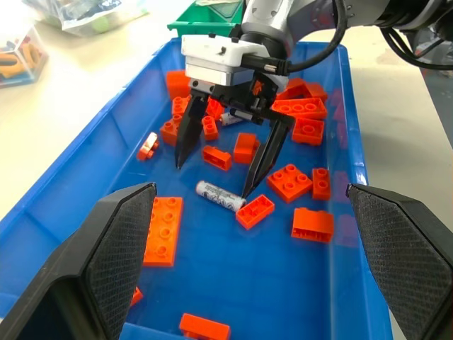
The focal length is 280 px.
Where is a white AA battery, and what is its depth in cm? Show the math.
Location: (230, 201)
Edges: (196, 185), (242, 206)
Apparent size = √((242 - 196)² + (206 - 185)²) = 51 px
Physical size ≈ 4.7 cm
Distance = focal length × physical size / apparent size = 280 × 4.7 / 51 = 25.8 cm
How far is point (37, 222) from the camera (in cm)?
19.4
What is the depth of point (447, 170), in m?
0.27
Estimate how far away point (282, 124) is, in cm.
23.9
